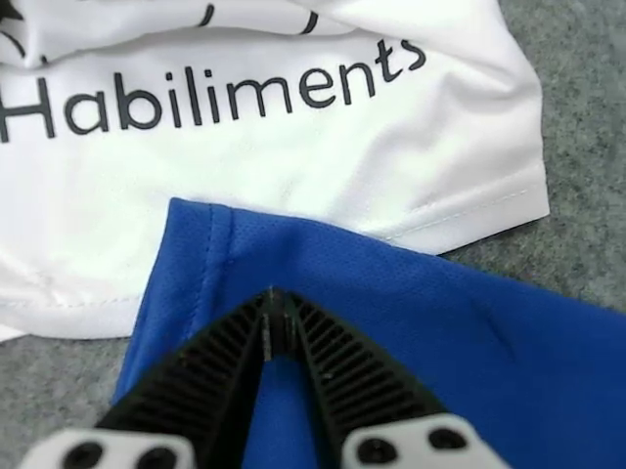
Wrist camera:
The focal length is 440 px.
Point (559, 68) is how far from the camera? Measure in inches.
about 6.1 in
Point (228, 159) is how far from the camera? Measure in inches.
about 5.6 in
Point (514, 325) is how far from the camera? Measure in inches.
about 5.4 in
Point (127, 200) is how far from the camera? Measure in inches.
about 5.4 in
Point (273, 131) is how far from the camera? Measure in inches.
about 5.6 in
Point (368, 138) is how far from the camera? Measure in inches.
about 5.7 in
